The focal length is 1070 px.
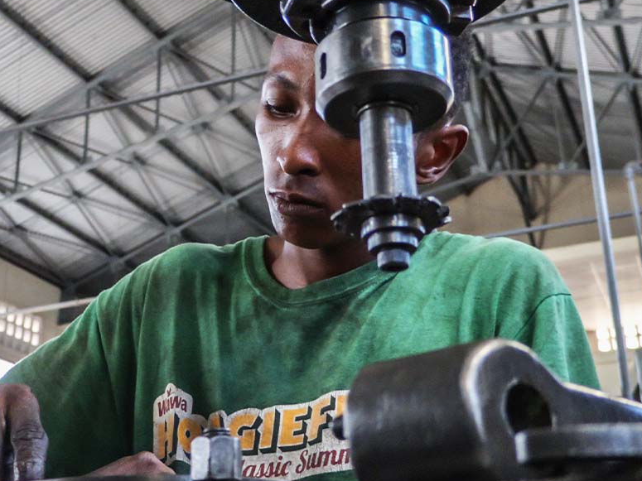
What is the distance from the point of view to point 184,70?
1106 centimetres

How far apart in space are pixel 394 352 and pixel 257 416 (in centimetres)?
15

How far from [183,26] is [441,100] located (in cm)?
1030

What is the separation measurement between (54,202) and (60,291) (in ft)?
6.34

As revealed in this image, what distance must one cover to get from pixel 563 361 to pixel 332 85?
1.49 feet

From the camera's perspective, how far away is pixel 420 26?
548mm

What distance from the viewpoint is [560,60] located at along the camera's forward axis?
1164cm

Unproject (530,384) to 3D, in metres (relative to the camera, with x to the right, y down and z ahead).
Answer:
(0.08, 0.06, 0.42)

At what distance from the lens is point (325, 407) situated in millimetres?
1002

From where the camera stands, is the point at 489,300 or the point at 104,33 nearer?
the point at 489,300

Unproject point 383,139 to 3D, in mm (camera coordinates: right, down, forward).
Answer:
(30, -49, 527)

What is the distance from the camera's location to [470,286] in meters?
1.05

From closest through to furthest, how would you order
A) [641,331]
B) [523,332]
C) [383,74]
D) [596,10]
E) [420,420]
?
[420,420] < [383,74] < [523,332] < [596,10] < [641,331]

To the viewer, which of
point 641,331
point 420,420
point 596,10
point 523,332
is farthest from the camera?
point 641,331

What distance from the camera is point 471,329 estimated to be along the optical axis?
40.5 inches

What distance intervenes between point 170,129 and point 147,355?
960 cm

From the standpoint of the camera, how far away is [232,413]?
41.9 inches

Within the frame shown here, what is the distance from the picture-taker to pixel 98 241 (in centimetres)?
1327

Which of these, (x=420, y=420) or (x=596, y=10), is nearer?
(x=420, y=420)

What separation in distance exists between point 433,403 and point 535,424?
0.05 m

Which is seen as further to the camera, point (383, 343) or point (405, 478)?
point (383, 343)

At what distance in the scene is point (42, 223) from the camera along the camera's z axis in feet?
41.8

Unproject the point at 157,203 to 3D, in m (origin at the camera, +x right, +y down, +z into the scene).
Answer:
(-1.97, -0.45, 12.88)
